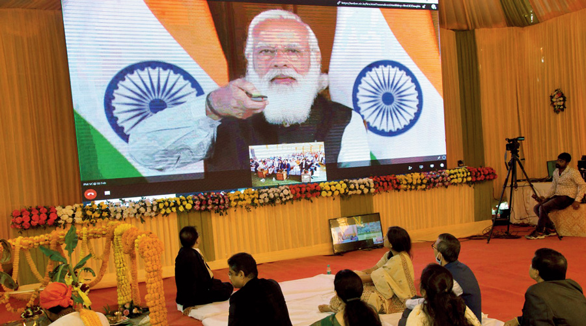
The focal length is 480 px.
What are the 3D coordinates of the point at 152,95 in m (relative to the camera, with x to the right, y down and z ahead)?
(-1.93, -0.93, 6.54)

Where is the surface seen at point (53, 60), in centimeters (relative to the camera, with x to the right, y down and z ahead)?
(-334, -143, 662)

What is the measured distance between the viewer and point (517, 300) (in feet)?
14.5

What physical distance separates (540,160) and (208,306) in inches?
299

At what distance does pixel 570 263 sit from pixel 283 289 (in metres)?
3.43

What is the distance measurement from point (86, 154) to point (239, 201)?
2.10 meters

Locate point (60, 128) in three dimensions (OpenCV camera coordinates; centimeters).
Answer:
(-327, -48, 670)

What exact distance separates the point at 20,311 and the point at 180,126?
10.1ft

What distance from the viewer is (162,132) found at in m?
6.57

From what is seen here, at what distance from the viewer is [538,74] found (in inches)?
370

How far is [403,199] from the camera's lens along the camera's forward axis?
7789 millimetres

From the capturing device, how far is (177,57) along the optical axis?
6.66 m

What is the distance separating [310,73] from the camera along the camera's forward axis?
735 centimetres

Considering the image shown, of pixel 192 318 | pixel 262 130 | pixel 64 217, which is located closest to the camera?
pixel 192 318

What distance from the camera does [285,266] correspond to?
6.52 metres

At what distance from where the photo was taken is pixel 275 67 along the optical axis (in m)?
7.16

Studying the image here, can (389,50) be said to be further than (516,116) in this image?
No

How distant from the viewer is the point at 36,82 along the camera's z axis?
6535 mm

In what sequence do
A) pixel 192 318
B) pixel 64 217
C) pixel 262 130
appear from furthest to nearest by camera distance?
pixel 262 130 → pixel 64 217 → pixel 192 318

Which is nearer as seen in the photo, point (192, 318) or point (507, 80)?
point (192, 318)

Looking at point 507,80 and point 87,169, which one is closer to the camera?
point 87,169

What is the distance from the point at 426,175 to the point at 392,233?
14.1 ft

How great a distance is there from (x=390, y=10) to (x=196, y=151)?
4.05 meters
